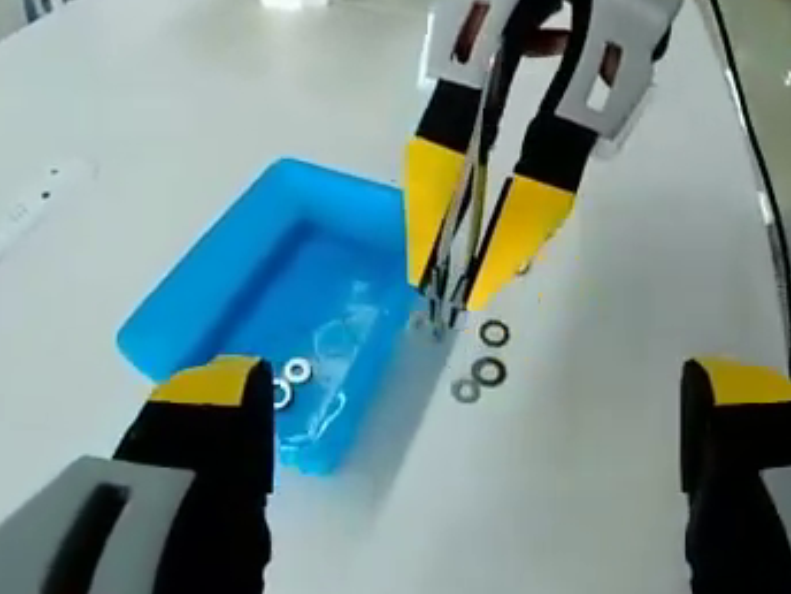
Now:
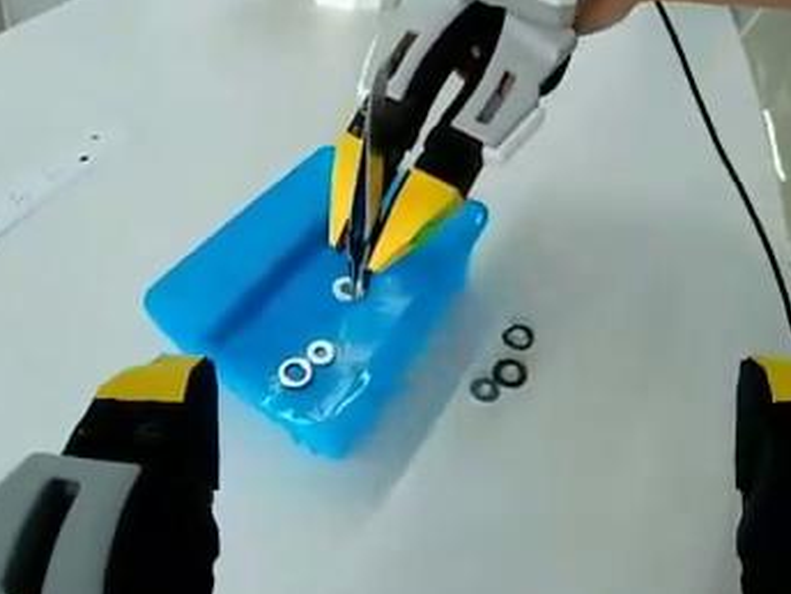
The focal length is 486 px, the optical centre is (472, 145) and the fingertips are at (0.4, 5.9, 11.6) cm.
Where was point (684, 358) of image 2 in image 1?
[665, 340]
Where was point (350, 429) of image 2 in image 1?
[336, 445]
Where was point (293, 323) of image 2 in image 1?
[266, 344]
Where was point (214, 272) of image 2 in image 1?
[182, 304]
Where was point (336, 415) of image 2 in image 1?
[322, 433]
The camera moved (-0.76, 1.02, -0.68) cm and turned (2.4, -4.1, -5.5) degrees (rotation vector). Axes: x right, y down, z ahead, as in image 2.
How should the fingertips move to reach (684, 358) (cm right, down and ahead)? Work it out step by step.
Match in image 1: (665, 340)
Lens distortion: too large to triangulate
Depth by eye ≈ 26.2 cm
Right of the camera ≈ 13.2 cm
Down from the camera ≈ 13.3 cm
From the fingertips = (right, down, depth) - fingertips = (13.2, 13.3, 26.2) - (0.4, 5.9, 11.6) = (12.8, 7.4, 14.6) cm
If I closed now, would that point be between the fingertips? no
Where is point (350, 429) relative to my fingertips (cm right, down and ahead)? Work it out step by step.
Match in image 1: (336, 445)
Lens distortion: too large to triangulate
Depth by eye ≈ 18.7 cm
Right of the camera ≈ -5.5 cm
Down from the camera ≈ 12.8 cm
From the fingertips = (right, down, depth) - fingertips = (-5.5, 12.8, 18.7) - (0.4, 5.9, 11.6) = (-5.9, 6.9, 7.1) cm
If I closed now, would that point be between the fingertips? no
